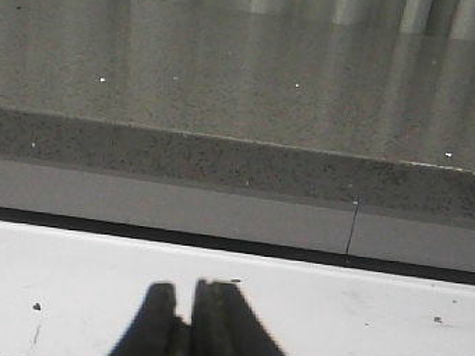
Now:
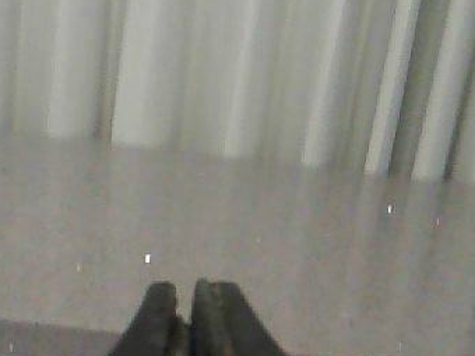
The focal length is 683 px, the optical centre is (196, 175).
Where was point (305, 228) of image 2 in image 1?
[339, 67]
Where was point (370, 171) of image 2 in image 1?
[406, 29]
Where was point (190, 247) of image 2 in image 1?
[219, 74]
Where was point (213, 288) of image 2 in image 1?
on the gripper
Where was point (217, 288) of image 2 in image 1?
on the gripper
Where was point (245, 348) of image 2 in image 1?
on the gripper
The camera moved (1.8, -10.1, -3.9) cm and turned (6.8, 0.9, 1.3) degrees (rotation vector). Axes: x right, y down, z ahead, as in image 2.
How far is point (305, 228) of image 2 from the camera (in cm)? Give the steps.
Match in image 1: (339, 67)
Lens distortion: small
Without the rotation = (339, 67) rotated by (-6.8, -0.9, -1.3) degrees = (325, 146)
Parallax in y = 146 - 228 = -82 px
Pixels from centre = 146 - 175 = -29 px
Depth = (focal length * move down - pixels from centre * move ahead) / parallax = (683 * (-10.1) - (-29) * (-3.9)) / (-82) = (-6898.3 - 113.1) / (-82) = -7011.4 / (-82) = 85.5 cm
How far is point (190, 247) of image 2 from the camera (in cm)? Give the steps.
Match in image 1: (219, 74)
Lens distortion: small
Without the rotation = (219, 74) rotated by (-6.8, -0.9, -1.3) degrees = (207, 155)
Parallax in y = 155 - 247 = -92 px
Pixels from centre = 155 - 175 = -20 px
Depth = (focal length * move down - pixels from centre * move ahead) / parallax = (683 * (-10.1) - (-20) * (-3.9)) / (-92) = (-6898.3 - 78) / (-92) = -6976.3 / (-92) = 75.8 cm
